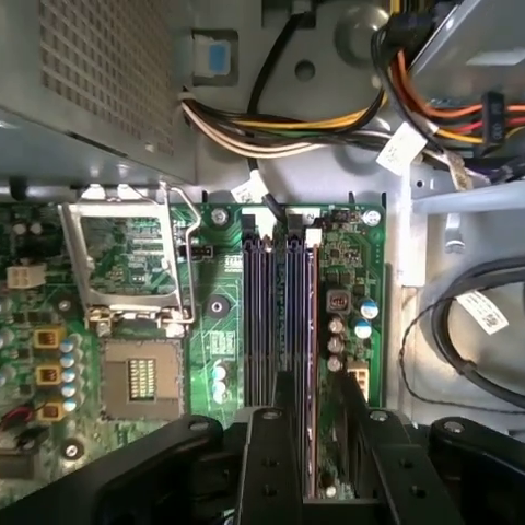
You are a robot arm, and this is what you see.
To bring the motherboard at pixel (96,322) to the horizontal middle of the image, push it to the right.
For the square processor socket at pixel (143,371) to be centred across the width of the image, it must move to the right.
